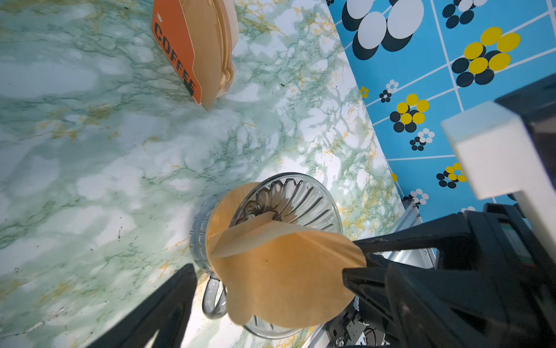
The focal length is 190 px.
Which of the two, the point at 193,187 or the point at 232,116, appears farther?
the point at 232,116

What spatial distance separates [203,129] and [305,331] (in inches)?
13.73

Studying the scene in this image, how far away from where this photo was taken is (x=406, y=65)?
48.2cm

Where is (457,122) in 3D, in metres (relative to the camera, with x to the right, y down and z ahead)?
(0.084, -0.018, 0.098)

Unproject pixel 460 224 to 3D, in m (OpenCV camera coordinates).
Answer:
(0.112, 0.039, 0.128)

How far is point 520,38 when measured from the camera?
1.125 ft

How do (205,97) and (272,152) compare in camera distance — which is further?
(272,152)

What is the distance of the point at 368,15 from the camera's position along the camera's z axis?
506 millimetres

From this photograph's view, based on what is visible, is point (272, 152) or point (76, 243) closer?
point (76, 243)

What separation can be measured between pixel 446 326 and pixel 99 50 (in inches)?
14.97

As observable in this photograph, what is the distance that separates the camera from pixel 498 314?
84 mm

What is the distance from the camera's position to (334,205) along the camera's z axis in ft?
0.586

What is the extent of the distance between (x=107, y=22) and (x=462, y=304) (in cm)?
42.0

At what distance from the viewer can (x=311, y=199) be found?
0.592 feet

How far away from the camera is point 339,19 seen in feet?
1.838

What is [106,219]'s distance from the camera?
0.220 meters

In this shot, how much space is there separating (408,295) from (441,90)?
51.7 cm
